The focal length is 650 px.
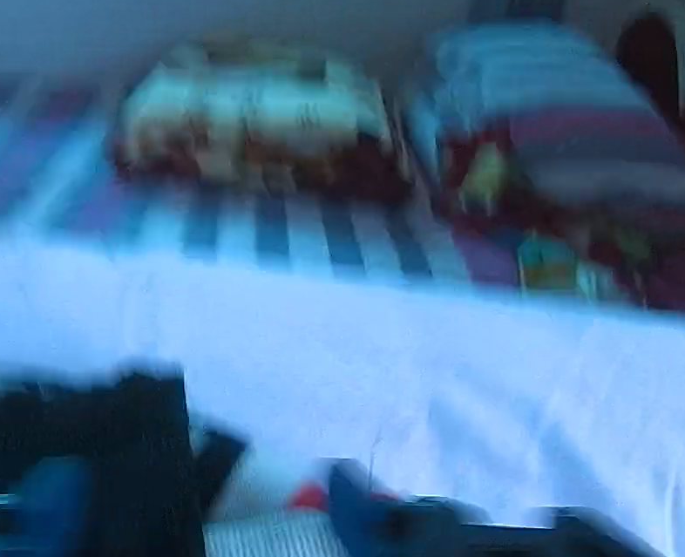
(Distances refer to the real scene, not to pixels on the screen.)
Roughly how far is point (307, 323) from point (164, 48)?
4.734ft

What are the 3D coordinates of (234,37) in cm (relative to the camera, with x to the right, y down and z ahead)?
(-24.5, -59.7, 150.5)

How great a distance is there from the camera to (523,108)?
1.09 meters

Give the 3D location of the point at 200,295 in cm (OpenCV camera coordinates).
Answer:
(-5.3, 0.6, 23.7)

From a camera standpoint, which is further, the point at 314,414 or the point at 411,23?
the point at 411,23

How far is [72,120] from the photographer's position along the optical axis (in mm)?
1213

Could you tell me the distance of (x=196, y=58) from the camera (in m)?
1.29

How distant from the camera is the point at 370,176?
1.03m

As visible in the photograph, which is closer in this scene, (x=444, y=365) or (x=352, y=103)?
(x=444, y=365)

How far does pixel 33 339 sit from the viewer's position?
189 mm

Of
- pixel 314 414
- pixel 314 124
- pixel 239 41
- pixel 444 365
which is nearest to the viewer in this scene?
pixel 314 414

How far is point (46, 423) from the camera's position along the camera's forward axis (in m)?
0.15

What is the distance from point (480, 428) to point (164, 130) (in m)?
0.89

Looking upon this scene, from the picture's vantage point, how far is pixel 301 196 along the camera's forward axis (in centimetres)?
102.6

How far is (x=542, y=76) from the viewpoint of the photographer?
1.15m

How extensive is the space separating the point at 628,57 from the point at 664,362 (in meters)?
1.60

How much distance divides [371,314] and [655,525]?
0.434ft

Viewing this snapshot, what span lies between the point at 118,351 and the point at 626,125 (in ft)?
3.57

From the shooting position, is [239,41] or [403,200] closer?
[403,200]

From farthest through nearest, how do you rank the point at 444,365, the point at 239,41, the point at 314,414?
1. the point at 239,41
2. the point at 444,365
3. the point at 314,414

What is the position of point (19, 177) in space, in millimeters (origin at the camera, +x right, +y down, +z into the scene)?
(-522, -174, 959)

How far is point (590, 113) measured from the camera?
1071mm

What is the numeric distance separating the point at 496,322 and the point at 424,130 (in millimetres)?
1032
